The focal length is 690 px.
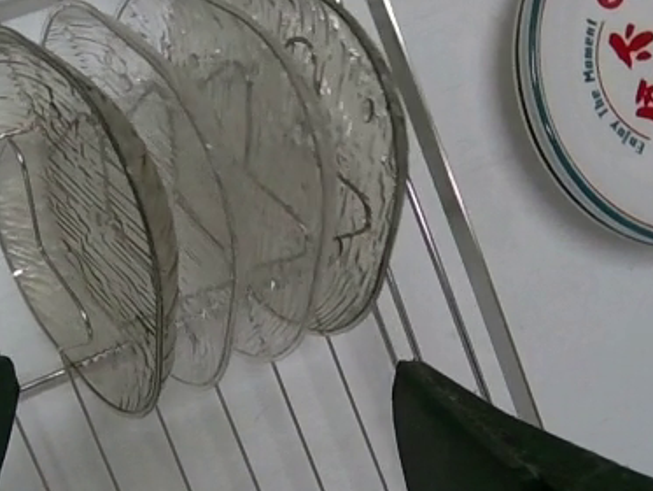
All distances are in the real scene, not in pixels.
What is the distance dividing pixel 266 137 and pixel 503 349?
23.3 centimetres

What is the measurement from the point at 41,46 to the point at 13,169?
0.369 ft

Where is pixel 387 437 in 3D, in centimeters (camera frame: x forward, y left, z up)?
(37.1, -3.2, -10.3)

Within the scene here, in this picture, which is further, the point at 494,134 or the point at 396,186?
the point at 494,134

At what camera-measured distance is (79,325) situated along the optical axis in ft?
1.05

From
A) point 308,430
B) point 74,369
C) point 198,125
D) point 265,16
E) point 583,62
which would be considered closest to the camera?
point 198,125

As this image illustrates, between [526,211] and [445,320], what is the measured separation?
7.7cm

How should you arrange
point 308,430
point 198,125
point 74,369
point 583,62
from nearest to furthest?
point 198,125 → point 74,369 → point 308,430 → point 583,62

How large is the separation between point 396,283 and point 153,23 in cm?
19.8

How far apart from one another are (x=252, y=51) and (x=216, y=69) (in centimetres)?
1.3

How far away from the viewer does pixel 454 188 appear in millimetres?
390

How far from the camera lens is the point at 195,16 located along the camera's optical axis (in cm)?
23.1

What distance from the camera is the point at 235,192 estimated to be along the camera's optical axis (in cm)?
20.9

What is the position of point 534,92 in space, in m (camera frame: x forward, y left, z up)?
(0.370, -0.103, 0.076)

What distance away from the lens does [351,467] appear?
0.36m

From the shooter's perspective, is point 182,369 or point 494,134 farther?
point 494,134

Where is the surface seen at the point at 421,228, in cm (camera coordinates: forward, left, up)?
(38.3, -4.9, 0.8)

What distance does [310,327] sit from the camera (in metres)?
0.25

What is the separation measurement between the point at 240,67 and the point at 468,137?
204 millimetres

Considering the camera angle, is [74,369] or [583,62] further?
[583,62]

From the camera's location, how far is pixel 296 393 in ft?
1.17

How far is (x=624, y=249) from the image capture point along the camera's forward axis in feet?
1.39

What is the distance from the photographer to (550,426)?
40.3 centimetres
